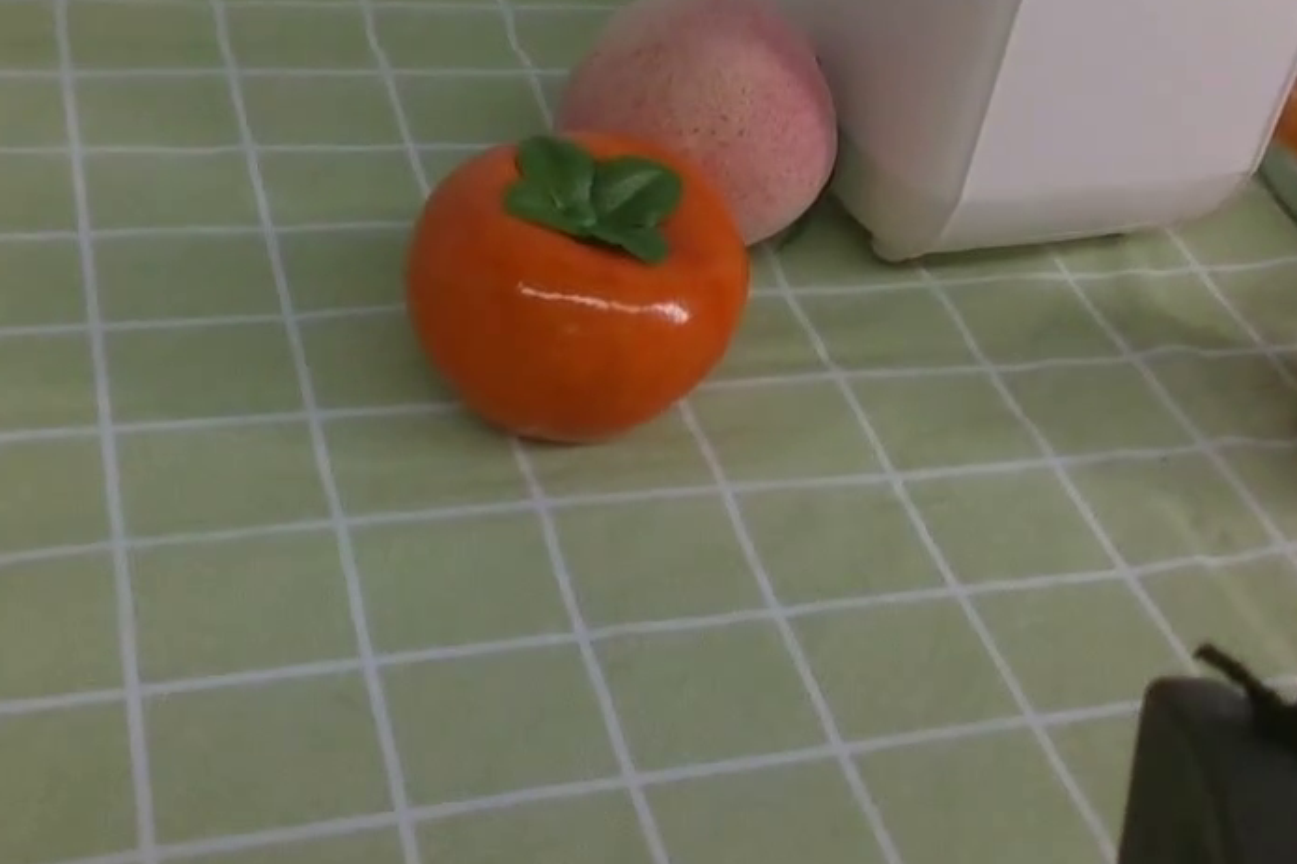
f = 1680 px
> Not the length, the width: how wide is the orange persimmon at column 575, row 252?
7.8 cm.
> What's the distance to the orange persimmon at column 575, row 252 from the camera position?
37.0 cm.
